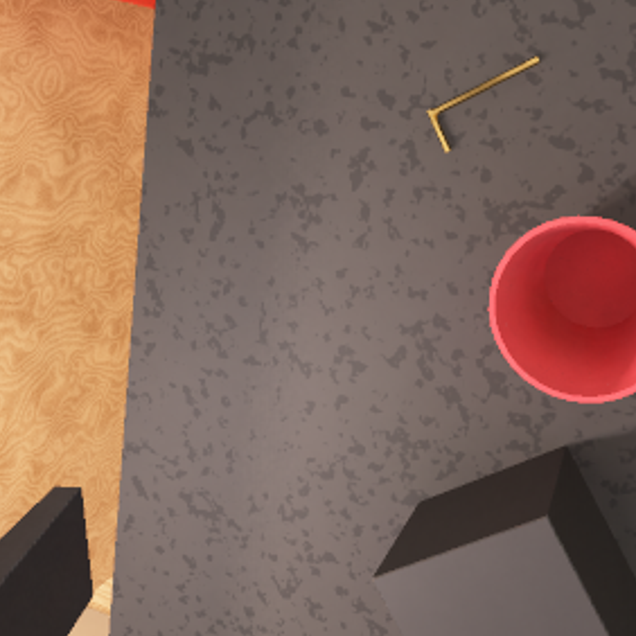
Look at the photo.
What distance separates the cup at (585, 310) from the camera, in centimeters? It's about 40.7 centimeters away.
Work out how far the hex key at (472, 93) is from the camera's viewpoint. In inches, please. 15.9 inches.
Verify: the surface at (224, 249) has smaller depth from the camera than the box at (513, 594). no
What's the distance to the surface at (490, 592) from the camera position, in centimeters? About 38.5 centimeters from the camera.
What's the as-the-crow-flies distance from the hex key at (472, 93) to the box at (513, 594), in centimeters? Close to 26.9 centimeters.
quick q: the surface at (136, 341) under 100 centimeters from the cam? yes
